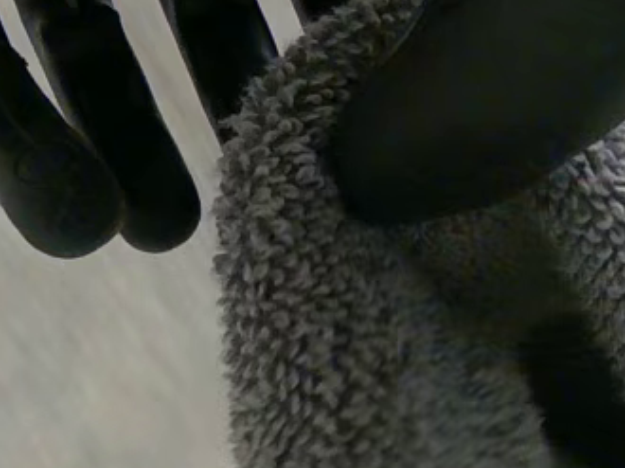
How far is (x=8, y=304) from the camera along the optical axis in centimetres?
63.1

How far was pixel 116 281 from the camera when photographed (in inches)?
26.24

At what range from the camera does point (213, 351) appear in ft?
2.292

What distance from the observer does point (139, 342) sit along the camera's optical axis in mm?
672

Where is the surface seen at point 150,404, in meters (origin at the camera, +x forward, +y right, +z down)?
(0.673, -0.149, 0.157)

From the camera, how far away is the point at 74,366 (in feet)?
2.130

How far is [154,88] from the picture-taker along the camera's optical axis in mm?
689

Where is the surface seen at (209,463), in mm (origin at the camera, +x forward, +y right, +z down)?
(692, -98, 217)

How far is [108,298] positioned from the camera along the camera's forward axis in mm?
663

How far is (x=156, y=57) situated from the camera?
2.261ft
